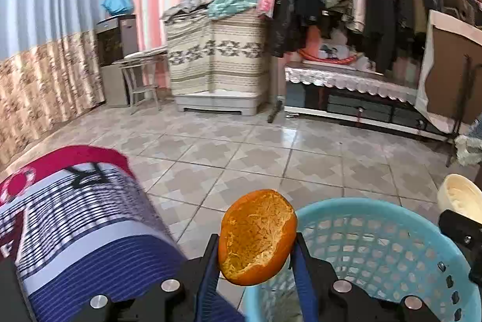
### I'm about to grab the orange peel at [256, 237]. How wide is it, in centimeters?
Around 3.4 cm, I'd say.

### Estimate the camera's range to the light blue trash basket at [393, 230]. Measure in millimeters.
272 mm.

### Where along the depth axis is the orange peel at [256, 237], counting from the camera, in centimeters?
Maybe 10.4 cm.

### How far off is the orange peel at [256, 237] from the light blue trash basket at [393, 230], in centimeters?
Roughly 24.8 cm in a straight line.

